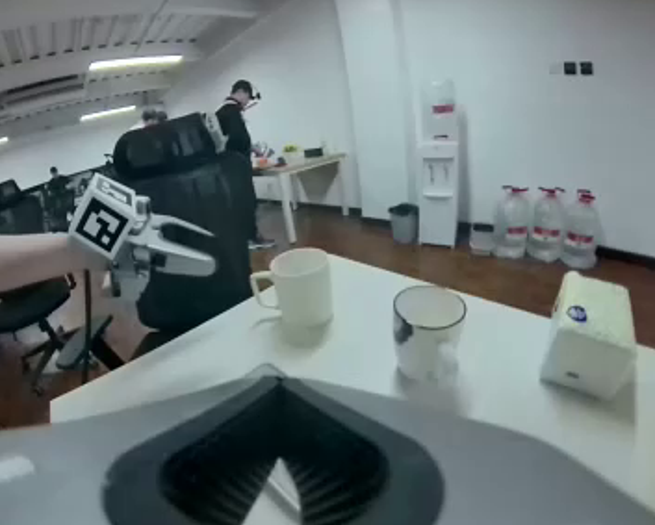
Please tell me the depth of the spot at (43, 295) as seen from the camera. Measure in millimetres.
1151 millimetres
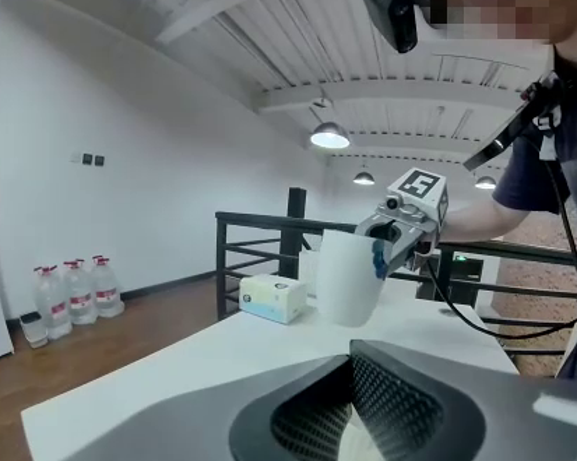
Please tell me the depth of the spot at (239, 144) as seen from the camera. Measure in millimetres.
2648 millimetres
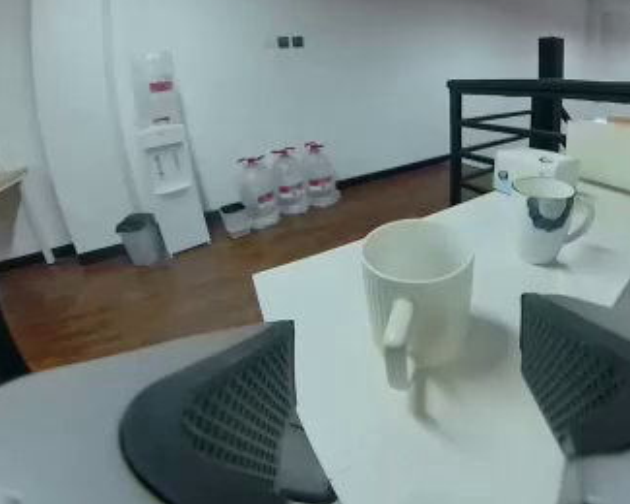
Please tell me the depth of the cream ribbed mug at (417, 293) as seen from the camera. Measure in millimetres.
192 millimetres
